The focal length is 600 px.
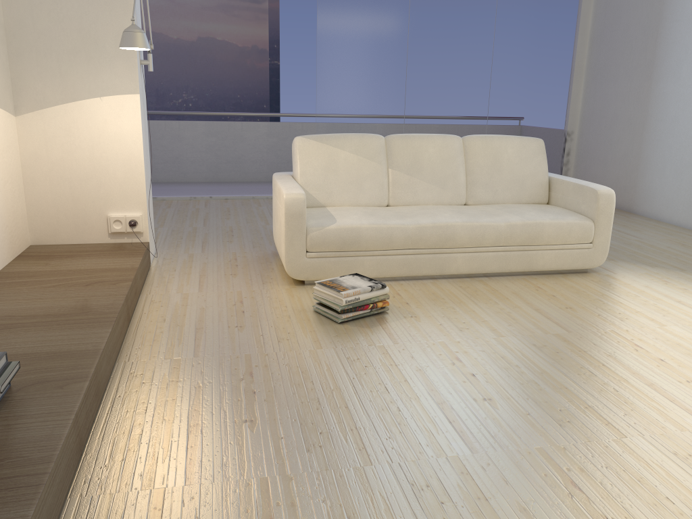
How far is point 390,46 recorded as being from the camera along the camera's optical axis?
254 inches

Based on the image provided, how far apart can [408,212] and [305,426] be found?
2106 millimetres

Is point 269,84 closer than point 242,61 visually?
No

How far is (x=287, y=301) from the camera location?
10.9ft

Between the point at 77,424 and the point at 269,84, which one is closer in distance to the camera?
the point at 77,424

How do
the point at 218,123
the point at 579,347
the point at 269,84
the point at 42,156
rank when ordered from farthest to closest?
1. the point at 269,84
2. the point at 218,123
3. the point at 42,156
4. the point at 579,347

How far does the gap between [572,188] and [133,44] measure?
2.92 meters

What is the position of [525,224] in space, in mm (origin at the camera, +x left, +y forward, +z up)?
(-1135, 3793, 220)

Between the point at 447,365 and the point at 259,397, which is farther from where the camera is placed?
the point at 447,365

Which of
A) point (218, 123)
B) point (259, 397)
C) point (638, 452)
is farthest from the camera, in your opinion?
point (218, 123)

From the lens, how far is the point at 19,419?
1.76m

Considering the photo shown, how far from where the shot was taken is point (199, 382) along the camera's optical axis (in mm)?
2366

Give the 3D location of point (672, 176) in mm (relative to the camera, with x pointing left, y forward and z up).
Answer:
(-3083, 5654, 787)

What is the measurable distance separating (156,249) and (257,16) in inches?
387

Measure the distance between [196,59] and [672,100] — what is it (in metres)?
8.64

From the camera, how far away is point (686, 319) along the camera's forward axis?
3.17m

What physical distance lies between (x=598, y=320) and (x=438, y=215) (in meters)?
1.16

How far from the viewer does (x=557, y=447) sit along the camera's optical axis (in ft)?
6.49

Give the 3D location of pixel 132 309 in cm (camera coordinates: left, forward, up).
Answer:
(109, 305, -25)

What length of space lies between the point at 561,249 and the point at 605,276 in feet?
1.15

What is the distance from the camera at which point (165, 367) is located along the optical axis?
2489 mm

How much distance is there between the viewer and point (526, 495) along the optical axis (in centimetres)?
173

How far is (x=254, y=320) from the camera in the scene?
302cm
